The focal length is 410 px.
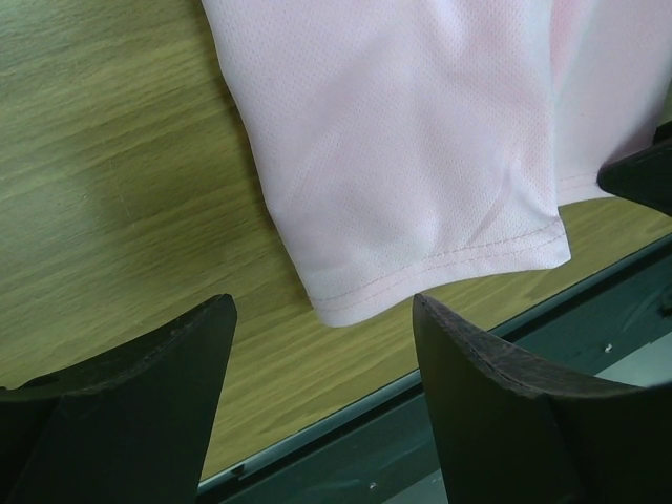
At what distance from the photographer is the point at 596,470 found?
0.160ft

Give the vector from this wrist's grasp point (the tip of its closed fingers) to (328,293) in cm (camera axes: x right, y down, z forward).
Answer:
(0.1, -0.1, 2.6)

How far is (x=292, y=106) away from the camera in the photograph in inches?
5.20

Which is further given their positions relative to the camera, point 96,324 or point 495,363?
point 96,324

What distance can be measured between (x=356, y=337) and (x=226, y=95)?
142 mm

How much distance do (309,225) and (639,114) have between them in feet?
0.60

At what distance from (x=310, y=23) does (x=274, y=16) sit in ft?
0.04

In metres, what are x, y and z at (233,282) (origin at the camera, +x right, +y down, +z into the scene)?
(-0.045, 0.011, 0.174)

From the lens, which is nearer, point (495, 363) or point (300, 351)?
point (495, 363)

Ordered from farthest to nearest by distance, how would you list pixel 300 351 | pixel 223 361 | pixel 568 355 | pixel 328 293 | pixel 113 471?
pixel 568 355 > pixel 300 351 > pixel 328 293 > pixel 223 361 > pixel 113 471

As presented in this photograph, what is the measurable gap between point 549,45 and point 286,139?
0.11m

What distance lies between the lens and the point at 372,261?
0.17m

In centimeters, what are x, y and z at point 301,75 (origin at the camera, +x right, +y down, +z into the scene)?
(-1.2, -5.7, 12.8)

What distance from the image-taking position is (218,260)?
0.543 ft

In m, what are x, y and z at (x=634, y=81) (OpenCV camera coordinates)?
(0.143, -0.085, 0.197)

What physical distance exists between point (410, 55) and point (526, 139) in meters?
0.06

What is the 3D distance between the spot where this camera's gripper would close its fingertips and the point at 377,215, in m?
0.04

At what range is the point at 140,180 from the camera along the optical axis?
0.14 m

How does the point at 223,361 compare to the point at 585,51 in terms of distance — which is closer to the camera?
the point at 223,361

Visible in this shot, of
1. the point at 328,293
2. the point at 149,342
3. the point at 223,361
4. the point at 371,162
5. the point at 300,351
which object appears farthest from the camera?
the point at 300,351

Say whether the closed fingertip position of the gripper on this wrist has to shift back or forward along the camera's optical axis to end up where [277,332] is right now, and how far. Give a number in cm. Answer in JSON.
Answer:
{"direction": "forward", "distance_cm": 5.0}

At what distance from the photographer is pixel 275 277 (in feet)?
0.60

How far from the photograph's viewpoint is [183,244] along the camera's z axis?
155 mm

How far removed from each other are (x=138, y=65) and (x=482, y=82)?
0.12m

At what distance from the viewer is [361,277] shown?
0.574 ft

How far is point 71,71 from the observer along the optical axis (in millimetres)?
114

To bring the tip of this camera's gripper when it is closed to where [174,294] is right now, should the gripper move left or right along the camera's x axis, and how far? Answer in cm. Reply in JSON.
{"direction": "left", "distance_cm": 6.1}
